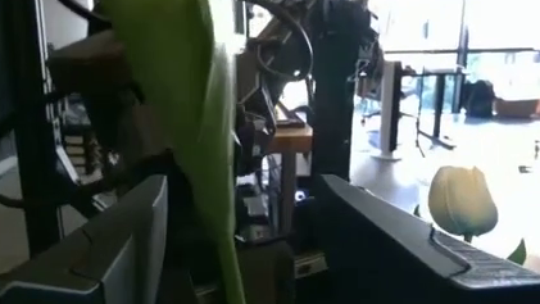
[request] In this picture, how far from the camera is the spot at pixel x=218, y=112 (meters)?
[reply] around 0.103 metres
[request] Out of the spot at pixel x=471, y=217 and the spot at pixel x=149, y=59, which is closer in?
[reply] the spot at pixel x=149, y=59
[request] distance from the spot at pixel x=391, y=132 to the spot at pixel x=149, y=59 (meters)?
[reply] around 4.155 metres
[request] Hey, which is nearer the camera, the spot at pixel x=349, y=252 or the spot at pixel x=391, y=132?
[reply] the spot at pixel x=349, y=252
